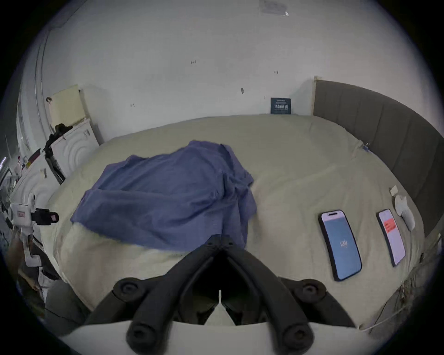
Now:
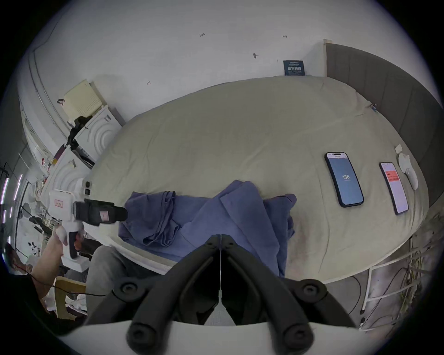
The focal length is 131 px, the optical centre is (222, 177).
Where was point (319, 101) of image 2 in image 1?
[308, 143]
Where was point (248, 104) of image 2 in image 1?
[229, 144]
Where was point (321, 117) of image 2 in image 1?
[311, 164]
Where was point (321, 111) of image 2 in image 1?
[312, 156]
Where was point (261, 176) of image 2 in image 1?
hidden
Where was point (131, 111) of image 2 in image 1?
[112, 131]
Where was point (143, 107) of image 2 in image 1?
[123, 129]
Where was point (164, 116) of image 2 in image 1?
[138, 144]
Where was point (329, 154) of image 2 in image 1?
[324, 216]
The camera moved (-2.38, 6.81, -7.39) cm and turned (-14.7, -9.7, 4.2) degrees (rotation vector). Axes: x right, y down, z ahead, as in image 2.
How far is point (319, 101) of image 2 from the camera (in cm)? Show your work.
Same point in image 1: (308, 143)
Lens distortion: too large to triangulate
Depth ≈ 40.4 cm
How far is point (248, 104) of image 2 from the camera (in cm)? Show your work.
Same point in image 1: (229, 144)
Lens distortion: too large to triangulate
Depth ≈ 52.4 cm
